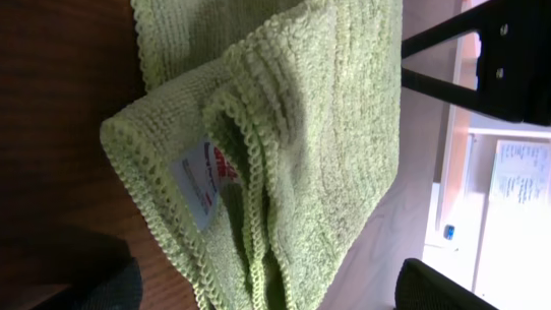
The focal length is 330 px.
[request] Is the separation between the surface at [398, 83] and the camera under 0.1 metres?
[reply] no
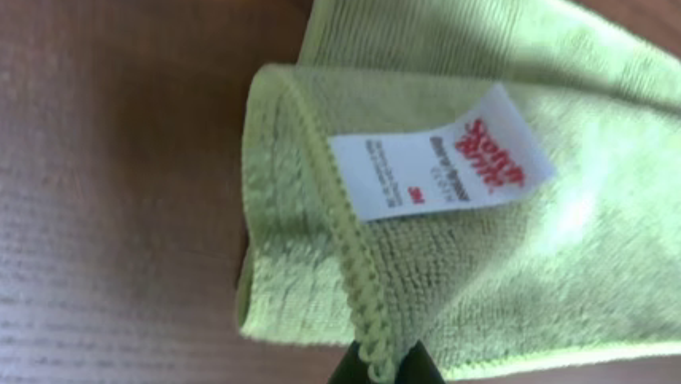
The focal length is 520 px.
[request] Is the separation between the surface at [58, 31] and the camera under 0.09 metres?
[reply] no
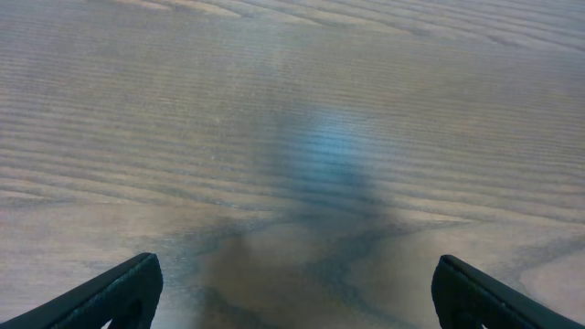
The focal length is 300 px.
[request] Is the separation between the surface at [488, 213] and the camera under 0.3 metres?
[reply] yes
